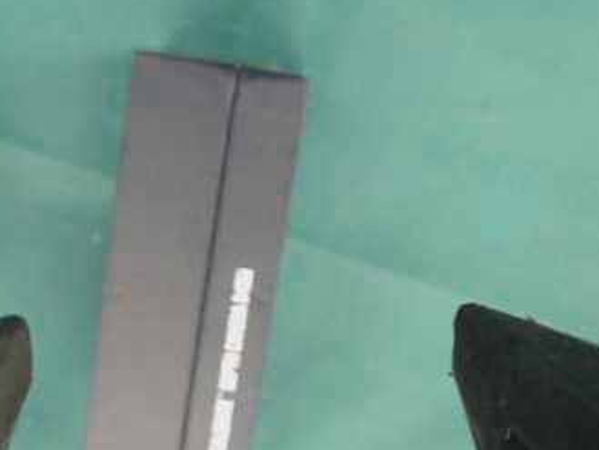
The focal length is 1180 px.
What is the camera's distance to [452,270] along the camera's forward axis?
0.442m

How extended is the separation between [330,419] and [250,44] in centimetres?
14.3

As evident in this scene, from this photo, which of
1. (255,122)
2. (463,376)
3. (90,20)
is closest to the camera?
(463,376)

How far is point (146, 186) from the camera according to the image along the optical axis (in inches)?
13.68

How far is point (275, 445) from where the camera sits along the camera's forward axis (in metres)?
0.449

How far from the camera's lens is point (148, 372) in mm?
353

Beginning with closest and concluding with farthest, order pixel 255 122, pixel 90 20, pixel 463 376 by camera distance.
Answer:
pixel 463 376, pixel 255 122, pixel 90 20

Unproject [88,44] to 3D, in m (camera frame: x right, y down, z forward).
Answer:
(-0.076, -0.065, 0.426)

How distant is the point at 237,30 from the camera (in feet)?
1.401

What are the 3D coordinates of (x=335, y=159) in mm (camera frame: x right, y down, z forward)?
(13, -24, 435)

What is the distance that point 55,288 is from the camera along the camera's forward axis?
43.8 cm

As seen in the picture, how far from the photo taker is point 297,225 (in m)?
0.438

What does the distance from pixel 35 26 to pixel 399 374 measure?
0.607 ft

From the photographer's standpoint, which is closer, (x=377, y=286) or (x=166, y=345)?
(x=166, y=345)

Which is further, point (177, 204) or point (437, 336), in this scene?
point (437, 336)

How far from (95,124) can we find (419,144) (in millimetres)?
118

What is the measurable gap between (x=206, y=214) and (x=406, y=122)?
4.50 inches

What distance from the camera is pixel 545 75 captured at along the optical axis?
432 mm

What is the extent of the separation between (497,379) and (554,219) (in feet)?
1.007

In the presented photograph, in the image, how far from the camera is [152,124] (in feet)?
1.134

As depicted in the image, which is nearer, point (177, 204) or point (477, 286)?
point (177, 204)

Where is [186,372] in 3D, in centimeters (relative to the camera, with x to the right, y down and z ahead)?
(-3.4, 4.4, 35.2)
